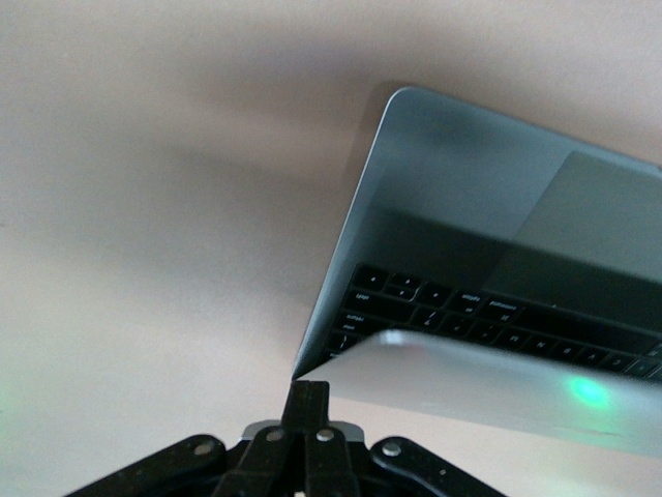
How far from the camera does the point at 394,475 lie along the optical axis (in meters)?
0.101

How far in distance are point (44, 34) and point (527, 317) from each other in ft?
0.911

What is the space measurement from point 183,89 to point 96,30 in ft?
0.124

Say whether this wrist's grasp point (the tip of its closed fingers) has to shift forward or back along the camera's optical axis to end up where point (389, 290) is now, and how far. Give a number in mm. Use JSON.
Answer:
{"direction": "forward", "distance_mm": 68}

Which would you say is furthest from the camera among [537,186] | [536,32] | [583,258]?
[583,258]

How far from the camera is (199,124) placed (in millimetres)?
181

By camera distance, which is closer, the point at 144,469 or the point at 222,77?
the point at 144,469

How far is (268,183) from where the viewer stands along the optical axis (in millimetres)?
198

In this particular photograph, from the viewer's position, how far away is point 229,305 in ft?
0.818

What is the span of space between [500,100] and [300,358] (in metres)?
0.194

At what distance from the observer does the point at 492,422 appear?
1.021 ft

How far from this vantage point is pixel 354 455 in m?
0.116

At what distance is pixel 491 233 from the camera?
0.207 metres

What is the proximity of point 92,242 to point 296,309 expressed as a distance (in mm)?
122

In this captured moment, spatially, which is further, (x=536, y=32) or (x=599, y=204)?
(x=599, y=204)

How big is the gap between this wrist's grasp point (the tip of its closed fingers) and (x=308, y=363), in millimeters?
111

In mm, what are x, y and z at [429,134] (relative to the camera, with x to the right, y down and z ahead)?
(42, -53, 177)

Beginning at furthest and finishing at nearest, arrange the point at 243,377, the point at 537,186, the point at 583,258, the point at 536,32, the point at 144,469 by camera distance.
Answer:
the point at 243,377, the point at 583,258, the point at 537,186, the point at 536,32, the point at 144,469

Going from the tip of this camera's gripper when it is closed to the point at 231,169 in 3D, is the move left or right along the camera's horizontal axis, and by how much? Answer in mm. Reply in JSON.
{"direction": "left", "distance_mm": 40}

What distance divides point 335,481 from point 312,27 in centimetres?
15.6

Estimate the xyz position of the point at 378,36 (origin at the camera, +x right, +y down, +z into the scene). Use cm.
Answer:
(1.7, -8.6, 15.8)

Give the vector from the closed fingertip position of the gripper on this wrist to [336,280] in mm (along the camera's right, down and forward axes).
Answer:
(12, -47, 65)

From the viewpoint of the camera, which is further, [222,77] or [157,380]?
[157,380]

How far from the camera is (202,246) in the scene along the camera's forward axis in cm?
22.2

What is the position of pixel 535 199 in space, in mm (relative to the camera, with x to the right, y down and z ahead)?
(98, -26, 195)

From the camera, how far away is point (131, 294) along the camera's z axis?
9.66 inches
